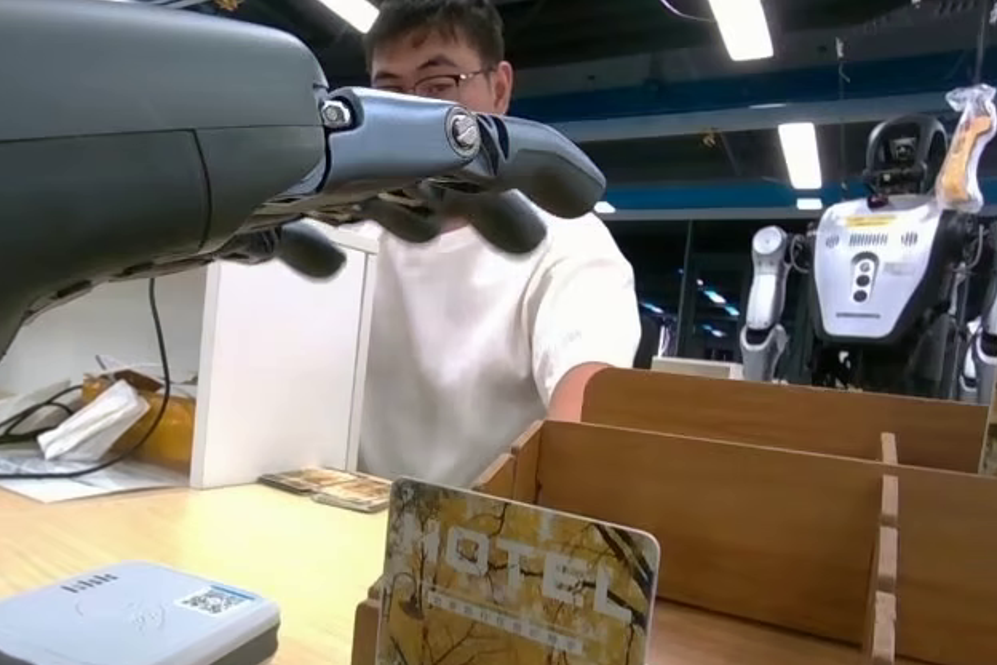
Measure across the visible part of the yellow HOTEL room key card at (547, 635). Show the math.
True span ~ 5.0 cm
Edge pixels: (379, 613), (646, 648)
Apparent span = sqrt((646 - 379)**2 + (648 - 613)**2) = 269 px
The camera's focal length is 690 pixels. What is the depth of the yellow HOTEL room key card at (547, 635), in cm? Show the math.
Distance from the camera = focal length * true span / apparent span = 690 * 5.0 / 269 = 12.8 cm
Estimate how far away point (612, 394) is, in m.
0.24
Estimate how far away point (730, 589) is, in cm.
19.4
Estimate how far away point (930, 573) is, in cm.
17.2
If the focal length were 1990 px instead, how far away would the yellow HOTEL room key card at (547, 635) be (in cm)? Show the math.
Distance from the camera = focal length * true span / apparent span = 1990 * 5.0 / 269 = 37.0 cm
